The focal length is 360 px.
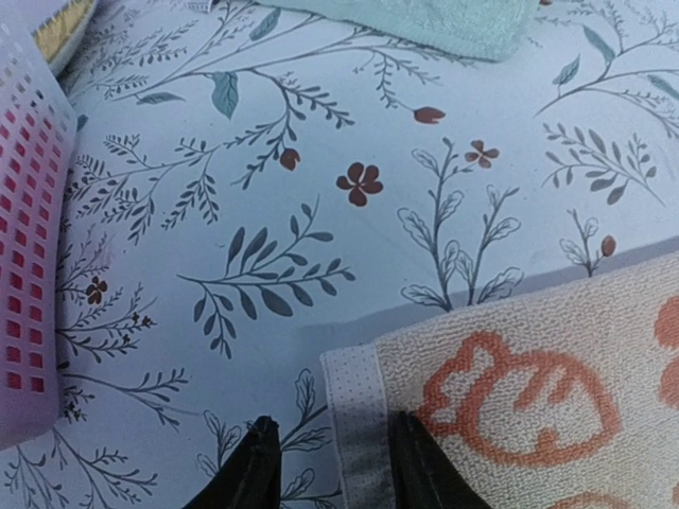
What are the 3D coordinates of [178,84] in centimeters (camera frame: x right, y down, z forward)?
(-8.9, -9.3, 17.7)

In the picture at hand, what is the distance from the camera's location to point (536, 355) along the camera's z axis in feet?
0.290

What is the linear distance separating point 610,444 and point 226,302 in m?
0.134

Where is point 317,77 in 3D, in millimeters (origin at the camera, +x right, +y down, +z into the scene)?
(-8, -77, 151)

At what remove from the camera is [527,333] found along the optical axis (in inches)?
3.59

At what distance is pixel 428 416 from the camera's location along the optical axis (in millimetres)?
91

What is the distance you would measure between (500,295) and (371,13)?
14.4 cm

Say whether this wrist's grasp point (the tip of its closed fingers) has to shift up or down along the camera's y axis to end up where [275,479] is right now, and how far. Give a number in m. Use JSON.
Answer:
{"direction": "down", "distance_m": 0.019}

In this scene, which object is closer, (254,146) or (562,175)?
(562,175)

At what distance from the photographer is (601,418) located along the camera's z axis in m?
0.077

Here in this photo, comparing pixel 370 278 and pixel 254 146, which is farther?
pixel 254 146

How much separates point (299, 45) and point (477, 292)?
5.67 inches

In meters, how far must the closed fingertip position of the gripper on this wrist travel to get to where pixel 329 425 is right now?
0.009

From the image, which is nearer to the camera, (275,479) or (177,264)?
(275,479)

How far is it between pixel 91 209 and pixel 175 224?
65mm

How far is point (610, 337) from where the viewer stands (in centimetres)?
8.4

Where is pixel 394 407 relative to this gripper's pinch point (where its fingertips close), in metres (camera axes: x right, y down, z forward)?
(0.016, -0.007, 0.001)

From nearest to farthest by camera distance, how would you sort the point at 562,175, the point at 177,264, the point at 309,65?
the point at 562,175
the point at 177,264
the point at 309,65

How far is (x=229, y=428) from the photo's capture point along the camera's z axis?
0.108m

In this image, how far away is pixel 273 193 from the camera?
5.29 inches

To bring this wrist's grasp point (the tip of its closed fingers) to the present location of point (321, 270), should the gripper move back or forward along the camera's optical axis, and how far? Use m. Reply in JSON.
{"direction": "forward", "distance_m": 0.026}

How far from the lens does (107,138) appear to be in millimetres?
179

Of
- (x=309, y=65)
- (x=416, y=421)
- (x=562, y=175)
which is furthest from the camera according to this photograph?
(x=309, y=65)

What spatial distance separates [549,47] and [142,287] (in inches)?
8.27

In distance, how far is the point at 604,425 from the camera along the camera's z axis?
0.249ft

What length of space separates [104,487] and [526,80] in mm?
249

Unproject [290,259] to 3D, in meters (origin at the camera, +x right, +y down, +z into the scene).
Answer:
(-0.016, 0.003, 0.124)
